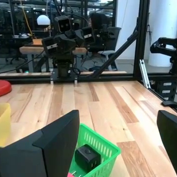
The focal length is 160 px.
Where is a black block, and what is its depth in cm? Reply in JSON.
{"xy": [87, 156], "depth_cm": 27.7}
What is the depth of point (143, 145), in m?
0.365
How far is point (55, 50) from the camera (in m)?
0.553
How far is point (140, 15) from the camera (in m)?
0.713
